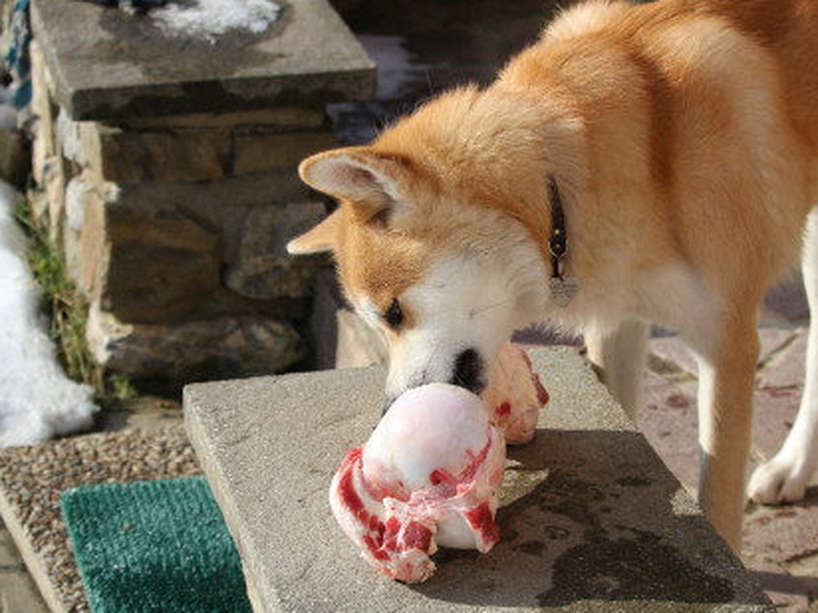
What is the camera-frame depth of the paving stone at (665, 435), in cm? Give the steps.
Edge pixels: (684, 382), (694, 500)
True size parallel to the image plane ≈ 34.1 cm
Size in pixels = √((694 - 684)² + (500 - 382)²) = 118 px
Focal length ≈ 1510 px
Depth = focal length · true size / size in pixels = 1510 · 34.1 / 118 = 436.4 cm
